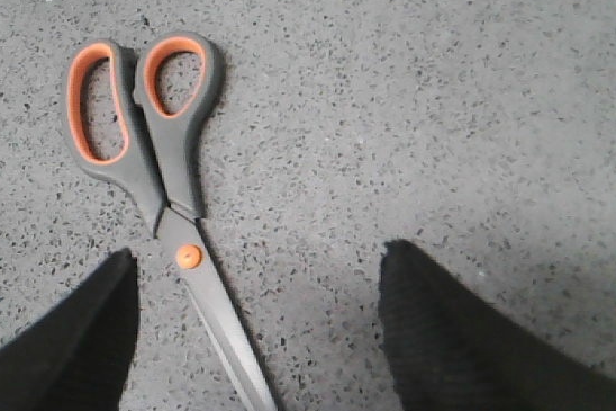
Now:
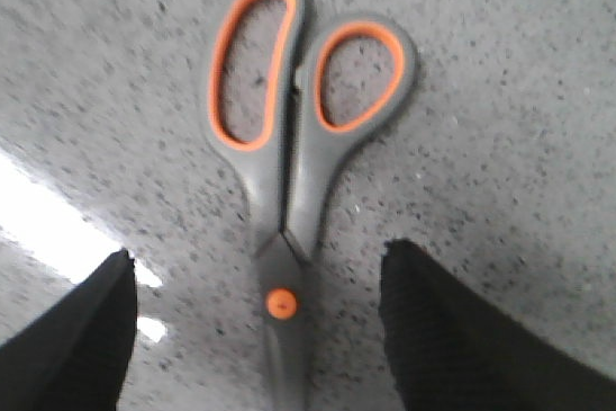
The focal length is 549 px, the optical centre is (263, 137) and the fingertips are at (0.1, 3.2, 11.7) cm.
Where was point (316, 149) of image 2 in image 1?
[166, 133]
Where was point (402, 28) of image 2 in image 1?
[198, 34]
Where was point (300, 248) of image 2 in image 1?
[189, 210]
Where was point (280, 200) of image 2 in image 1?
[156, 183]
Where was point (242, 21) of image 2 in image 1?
[87, 87]
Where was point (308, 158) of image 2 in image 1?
[163, 142]
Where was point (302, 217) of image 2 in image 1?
[180, 188]
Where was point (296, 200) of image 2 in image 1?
[168, 177]
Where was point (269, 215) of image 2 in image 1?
[152, 197]
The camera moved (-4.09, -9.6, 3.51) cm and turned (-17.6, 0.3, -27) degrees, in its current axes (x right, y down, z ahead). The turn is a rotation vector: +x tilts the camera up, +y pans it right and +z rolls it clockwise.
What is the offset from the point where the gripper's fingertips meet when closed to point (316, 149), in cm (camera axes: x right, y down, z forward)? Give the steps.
Match in image 1: (166, 133)
Lens distortion: small
With the camera's turn undone = (166, 133) rotated by (17.6, -0.3, 27) degrees = (211, -84)
Shift in y = -84 - 149 = -233 px
Pixels from centre = -84 - 137 = -221 px
Depth = (focal length × move down - pixels from centre × move ahead) / shift = (549 × (-9.6) - (-221) × 3.51) / (-233) = (-5270.4 - (-775.71)) / (-233) = -4494.69 / (-233) = 19.3 cm
Right of the camera = (x - centre x) × depth / focal length = (316 - 263) × 19.3 / 549 = 1.9 cm
Down from the camera = (y - centre y) × depth / focal length = (149 - 137) × 19.3 / 549 = 0.4 cm
Offset = (right, down, depth) - fingertips = (1.9, 0.4, 19.3) - (0.1, 3.2, 11.7) = (1.8, -2.8, 7.6) cm
Between the fingers? no
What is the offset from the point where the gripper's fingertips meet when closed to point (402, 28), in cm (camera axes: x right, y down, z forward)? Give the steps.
Match in image 1: (198, 34)
Lens distortion: small
With the camera's turn undone = (198, 34) rotated by (17.6, -0.3, 27) degrees = (290, -174)
Shift in y = -174 - 28 = -202 px
Pixels from centre = -174 - 137 = -311 px
Depth = (focal length × move down - pixels from centre × move ahead) / shift = (549 × (-9.6) - (-311) × 3.51) / (-202) = (-5270.4 - (-1091.61)) / (-202) = -4178.79 / (-202) = 20.7 cm
Right of the camera = (x - centre x) × depth / focal length = (402 - 263) × 20.7 / 549 = 5.2 cm
Down from the camera = (y - centre y) × depth / focal length = (28 - 137) × 20.7 / 549 = -4.1 cm
Offset = (right, down, depth) - fingertips = (5.2, -4.1, 20.7) - (0.1, 3.2, 11.7) = (5.1, -7.3, 9.0) cm
Between the fingers? no
